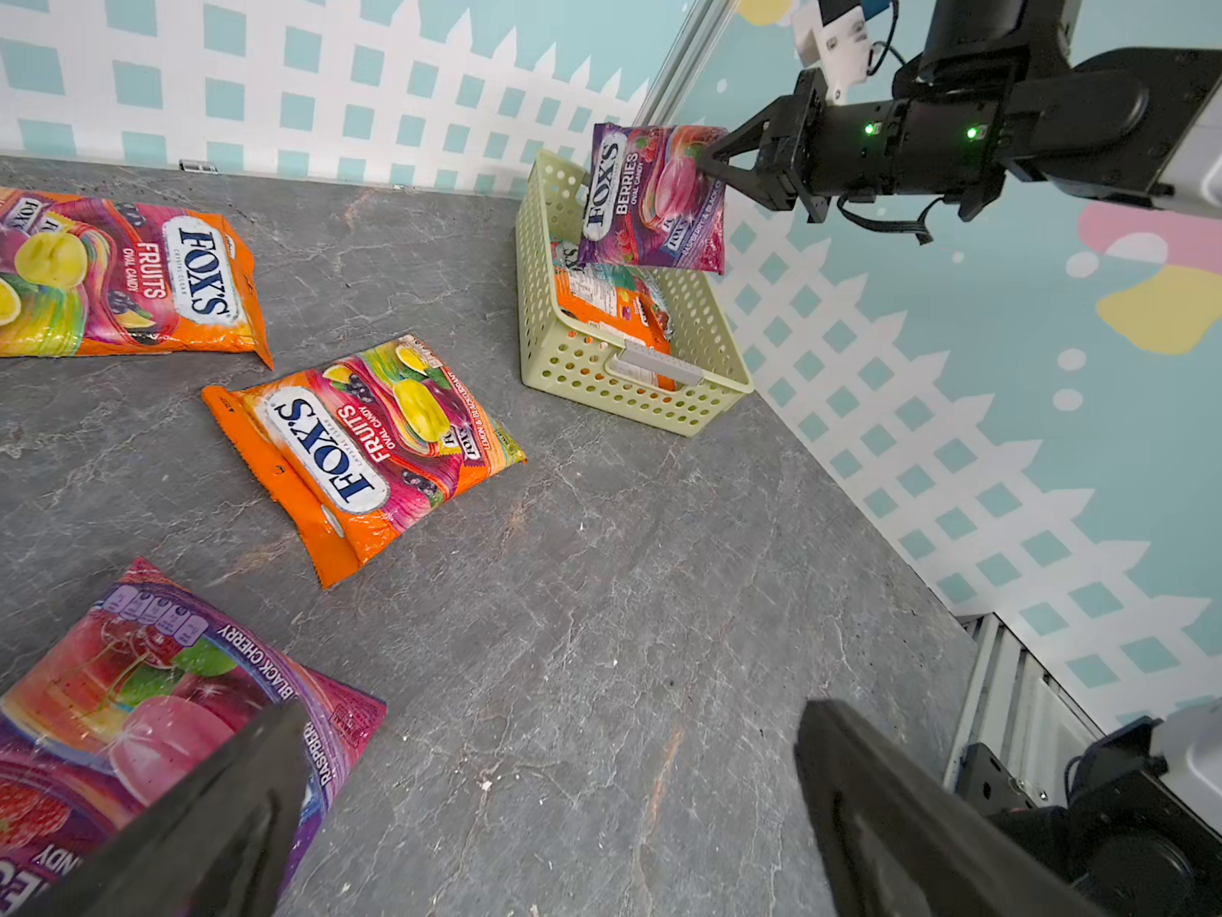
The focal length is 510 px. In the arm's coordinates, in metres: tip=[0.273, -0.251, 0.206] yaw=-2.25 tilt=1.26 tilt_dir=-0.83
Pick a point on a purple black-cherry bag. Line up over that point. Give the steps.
Purple black-cherry bag: pixel (148, 691)
Going straight down, the gripper lands at: (361, 869)
Error right in the image ≈ -0.098 m
Error up in the image ≈ 0.044 m
Image right, in the arm's axes = (cos(yaw), sin(yaw)) = (cos(-2.25), sin(-2.25)) = (-0.628, -0.778)
Image up, in the arm's axes = (-sin(yaw), cos(yaw)) = (0.778, -0.628)
Move = error right * image right + error up * image up = -0.098 * (-0.628, -0.778) + 0.044 * (0.778, -0.628) = (0.096, 0.049) m
Target = tip + move = (0.273, -0.251) + (0.096, 0.049) = (0.369, -0.202) m
Length of the move = sqrt(0.096^2 + 0.049^2) = 0.108 m
Already lined up (within 0.02 m)? 0.108 >= 0.02, so no
